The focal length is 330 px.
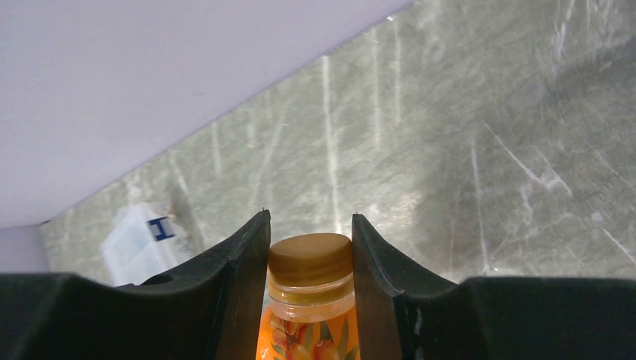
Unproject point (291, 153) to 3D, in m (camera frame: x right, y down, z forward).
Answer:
(-0.030, -0.023, 0.301)

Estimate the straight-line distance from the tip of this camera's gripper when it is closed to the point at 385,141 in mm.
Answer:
124

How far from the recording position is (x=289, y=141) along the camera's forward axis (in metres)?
0.30

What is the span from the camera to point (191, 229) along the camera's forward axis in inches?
15.67

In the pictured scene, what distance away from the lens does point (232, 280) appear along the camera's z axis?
0.259 ft

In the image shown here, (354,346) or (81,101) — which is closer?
(354,346)

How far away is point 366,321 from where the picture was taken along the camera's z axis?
8.4cm

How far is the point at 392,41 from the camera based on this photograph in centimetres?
23.7

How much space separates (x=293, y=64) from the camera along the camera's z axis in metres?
0.28

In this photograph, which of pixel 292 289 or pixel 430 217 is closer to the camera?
pixel 292 289

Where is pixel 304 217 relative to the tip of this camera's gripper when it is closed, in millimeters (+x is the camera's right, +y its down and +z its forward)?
(-12, 18, 154)

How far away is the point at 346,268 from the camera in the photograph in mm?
128

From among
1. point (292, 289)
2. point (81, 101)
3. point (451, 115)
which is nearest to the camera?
point (292, 289)

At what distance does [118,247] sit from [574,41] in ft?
1.64

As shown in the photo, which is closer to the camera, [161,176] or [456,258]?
[456,258]

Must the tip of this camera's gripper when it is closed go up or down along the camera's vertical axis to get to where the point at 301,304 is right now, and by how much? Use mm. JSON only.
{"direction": "down", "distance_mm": 28}

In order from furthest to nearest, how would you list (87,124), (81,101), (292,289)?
(87,124) → (81,101) → (292,289)

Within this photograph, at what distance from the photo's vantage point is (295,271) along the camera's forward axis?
0.12 meters

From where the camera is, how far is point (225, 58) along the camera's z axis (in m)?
0.25

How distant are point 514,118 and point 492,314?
207 mm

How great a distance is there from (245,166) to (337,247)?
226mm

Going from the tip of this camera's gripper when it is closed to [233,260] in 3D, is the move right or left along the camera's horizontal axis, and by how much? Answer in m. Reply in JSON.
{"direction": "left", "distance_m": 0.019}

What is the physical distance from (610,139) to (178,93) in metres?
0.31

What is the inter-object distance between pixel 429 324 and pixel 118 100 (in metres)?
0.29

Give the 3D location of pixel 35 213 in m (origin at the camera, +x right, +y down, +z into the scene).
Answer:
(-0.535, 0.065, 0.598)

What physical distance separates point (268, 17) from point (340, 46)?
0.234 feet

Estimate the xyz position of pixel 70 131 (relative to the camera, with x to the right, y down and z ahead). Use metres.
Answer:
(-0.228, -0.042, 0.290)
